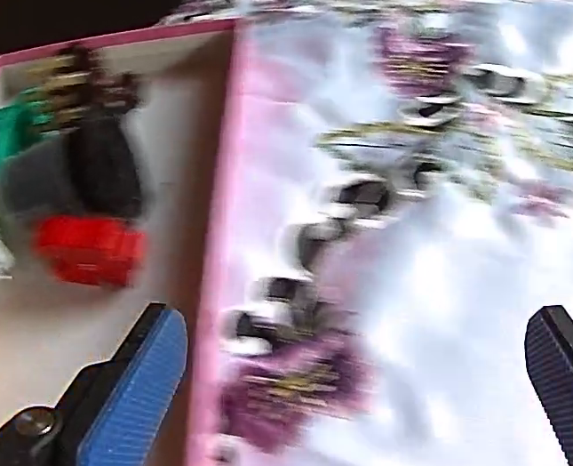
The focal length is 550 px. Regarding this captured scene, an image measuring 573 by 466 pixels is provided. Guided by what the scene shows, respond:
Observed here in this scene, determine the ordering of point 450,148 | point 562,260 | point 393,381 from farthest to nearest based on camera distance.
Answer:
point 450,148 > point 562,260 > point 393,381

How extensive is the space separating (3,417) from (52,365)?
0.034 metres

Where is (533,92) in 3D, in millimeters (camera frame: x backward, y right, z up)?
(-284, 141, 79)

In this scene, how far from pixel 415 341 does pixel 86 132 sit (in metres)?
0.161

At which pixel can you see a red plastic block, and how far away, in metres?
[90, 249], 0.216 metres

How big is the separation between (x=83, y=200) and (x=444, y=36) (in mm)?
244

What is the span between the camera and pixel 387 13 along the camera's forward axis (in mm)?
338

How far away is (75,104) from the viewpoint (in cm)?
25.4

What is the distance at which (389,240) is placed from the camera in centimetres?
23.8

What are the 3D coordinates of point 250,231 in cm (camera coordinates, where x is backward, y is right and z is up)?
(-25.5, -1.7, 0.0)

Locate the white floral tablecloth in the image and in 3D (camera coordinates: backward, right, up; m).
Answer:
(448, 431), at (-0.188, 0.058, -0.075)

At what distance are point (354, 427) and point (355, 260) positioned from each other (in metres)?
0.075

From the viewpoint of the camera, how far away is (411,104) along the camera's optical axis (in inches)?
11.54

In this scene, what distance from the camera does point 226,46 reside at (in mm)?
309

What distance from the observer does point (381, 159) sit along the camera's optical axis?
272 mm

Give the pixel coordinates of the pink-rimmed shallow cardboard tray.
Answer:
(209,251)

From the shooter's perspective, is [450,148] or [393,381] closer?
[393,381]

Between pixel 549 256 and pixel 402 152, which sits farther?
pixel 402 152

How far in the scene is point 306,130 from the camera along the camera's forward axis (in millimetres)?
284

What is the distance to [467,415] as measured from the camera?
0.628 ft
